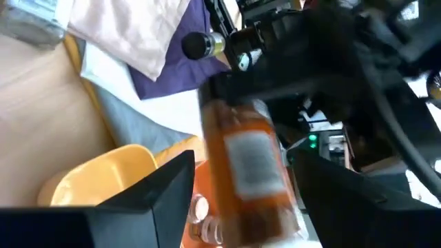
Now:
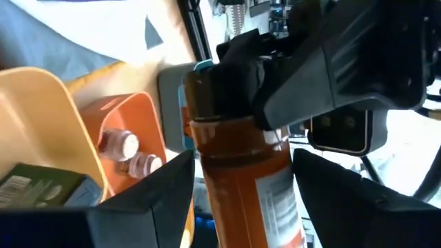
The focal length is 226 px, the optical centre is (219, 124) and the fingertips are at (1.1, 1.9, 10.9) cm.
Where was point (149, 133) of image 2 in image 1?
[213, 196]
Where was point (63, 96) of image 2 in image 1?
[152, 165]
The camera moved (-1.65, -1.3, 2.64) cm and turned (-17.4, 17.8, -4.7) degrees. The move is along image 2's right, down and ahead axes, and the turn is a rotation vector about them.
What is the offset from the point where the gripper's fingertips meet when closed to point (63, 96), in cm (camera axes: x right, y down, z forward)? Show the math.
Same point in image 1: (152, 165)
Lens distortion: small, but there's too little parallax to triangulate reliably
Depth by eye: about 19.1 cm
Right of the camera: about -13.4 cm
Down from the camera: about -2.3 cm
Offset = (right, down, depth) - fingertips = (-13.4, -2.3, 19.1) - (1.1, 1.9, 10.9) = (-14.5, -4.2, 8.2) cm
Between the fingers? no
